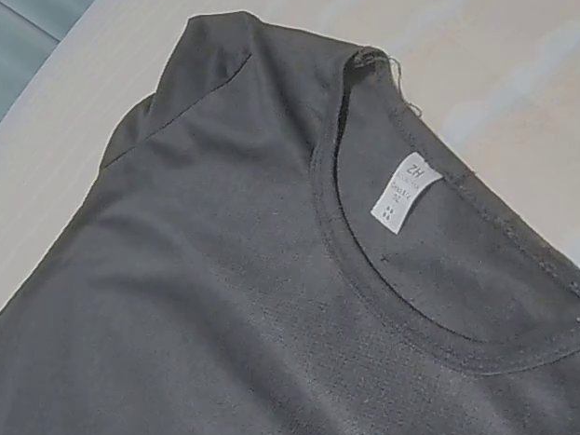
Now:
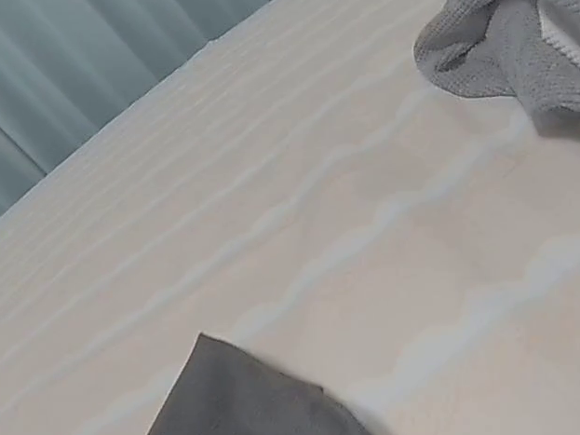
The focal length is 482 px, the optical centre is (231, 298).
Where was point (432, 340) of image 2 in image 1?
[271, 4]
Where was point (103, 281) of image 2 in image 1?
[128, 63]
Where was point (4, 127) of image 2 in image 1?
[18, 11]
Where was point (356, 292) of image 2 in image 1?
[248, 3]
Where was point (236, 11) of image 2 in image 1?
out of view
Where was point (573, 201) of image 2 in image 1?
out of view
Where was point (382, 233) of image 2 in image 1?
out of view
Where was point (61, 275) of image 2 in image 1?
[99, 77]
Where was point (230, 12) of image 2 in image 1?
out of view
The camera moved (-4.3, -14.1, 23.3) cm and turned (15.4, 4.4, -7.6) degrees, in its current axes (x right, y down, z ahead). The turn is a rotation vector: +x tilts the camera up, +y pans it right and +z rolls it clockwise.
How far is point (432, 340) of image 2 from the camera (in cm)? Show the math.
In image 1: (271, 4)
Lens distortion: too large to triangulate
Depth ≈ 16.0 cm
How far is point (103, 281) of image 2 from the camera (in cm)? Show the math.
In image 1: (128, 63)
Lens distortion: too large to triangulate
Depth ≈ 38.1 cm
